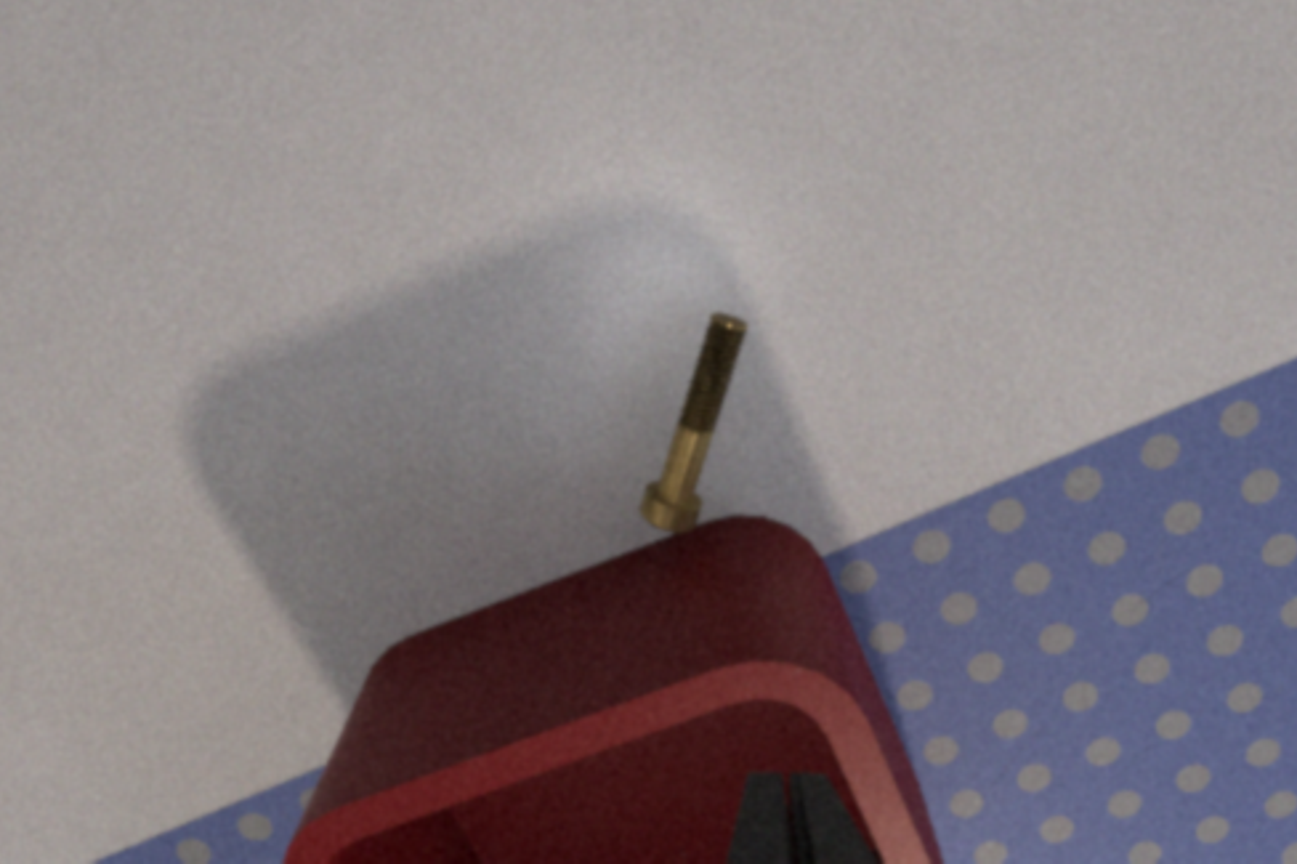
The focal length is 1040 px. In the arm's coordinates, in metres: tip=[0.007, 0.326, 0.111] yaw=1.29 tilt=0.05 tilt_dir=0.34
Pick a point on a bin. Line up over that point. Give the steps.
Bin: at (612, 687)
Spot straight below the gripper: (733, 422)
Offset right in the picture ≈ -0.023 m
Offset up in the picture ≈ -0.031 m
Picture right, in the arm's axes = (cos(yaw), sin(yaw)) = (cos(1.29), sin(1.29)) = (0.277, 0.961)
Picture up, in the arm's axes = (-sin(yaw), cos(yaw)) = (-0.961, 0.277)
Move = offset right * picture right + offset up * picture up = -0.023 * (0.277, 0.961) + (-0.031) * (-0.961, 0.277) = (0.023, -0.031) m
Target = tip + move = (0.007, 0.326) + (0.023, -0.031) = (0.030, 0.295) m
Distance to move = sqrt(0.023^2 + (-0.031)^2) = 0.039 m
Lined up before moving (within 0.02 m)? 0.039 >= 0.02, so no
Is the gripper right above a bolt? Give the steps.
Bolt: at (695, 429)
Spot straight below the gripper: (733, 422)
Offset right in the picture ≈ -0.009 m
Offset up in the picture ≈ 0.002 m
Picture right, in the arm's axes = (cos(yaw), sin(yaw)) = (cos(1.29), sin(1.29)) = (0.277, 0.961)
Picture up, in the arm's axes = (-sin(yaw), cos(yaw)) = (-0.961, 0.277)
Move = offset right * picture right + offset up * picture up = -0.009 * (0.277, 0.961) + 0.002 * (-0.961, 0.277) = (-0.004, -0.008) m
Target = tip + move = (0.007, 0.326) + (-0.004, -0.008) = (0.003, 0.318) m
Distance to move = sqrt((-0.004)^2 + (-0.008)^2) = 0.009 m
Lined up (within 0.02 m)? 0.009 < 0.02, so yes
